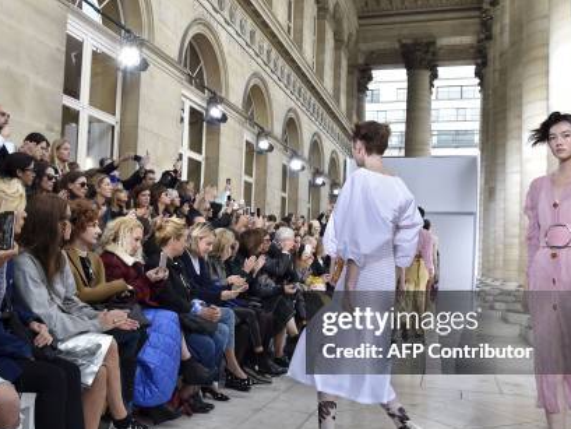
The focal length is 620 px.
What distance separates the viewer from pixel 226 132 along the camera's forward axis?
1556cm

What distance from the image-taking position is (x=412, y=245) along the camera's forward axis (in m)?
3.91

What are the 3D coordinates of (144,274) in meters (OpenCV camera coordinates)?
(-1.09, 0.46, 4.67)

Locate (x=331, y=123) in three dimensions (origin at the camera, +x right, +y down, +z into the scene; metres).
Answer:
(2.14, -4.29, 29.71)

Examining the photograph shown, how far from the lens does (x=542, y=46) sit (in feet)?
49.7

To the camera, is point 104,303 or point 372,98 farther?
point 372,98

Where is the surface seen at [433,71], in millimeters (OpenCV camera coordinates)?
(8841, -8556, 38494)

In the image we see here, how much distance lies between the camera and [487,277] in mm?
23639

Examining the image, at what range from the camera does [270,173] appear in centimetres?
1955

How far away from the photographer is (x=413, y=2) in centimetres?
3563

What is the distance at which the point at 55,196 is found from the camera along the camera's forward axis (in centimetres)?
353

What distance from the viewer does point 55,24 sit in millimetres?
8404

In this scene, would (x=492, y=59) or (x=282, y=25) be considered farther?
(x=492, y=59)

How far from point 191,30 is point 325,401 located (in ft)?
36.3

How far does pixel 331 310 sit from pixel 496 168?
2264 centimetres

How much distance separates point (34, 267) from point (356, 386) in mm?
2061

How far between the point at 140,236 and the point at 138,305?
21.1 inches

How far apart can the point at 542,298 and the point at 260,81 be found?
1552 cm

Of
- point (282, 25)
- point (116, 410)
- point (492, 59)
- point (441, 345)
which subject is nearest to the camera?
point (116, 410)

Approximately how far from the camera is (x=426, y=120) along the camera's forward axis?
36374mm

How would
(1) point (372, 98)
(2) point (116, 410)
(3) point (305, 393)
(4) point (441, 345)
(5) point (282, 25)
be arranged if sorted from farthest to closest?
(1) point (372, 98), (5) point (282, 25), (4) point (441, 345), (3) point (305, 393), (2) point (116, 410)

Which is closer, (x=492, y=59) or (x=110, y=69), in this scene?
(x=110, y=69)

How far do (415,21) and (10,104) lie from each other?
32.0 metres
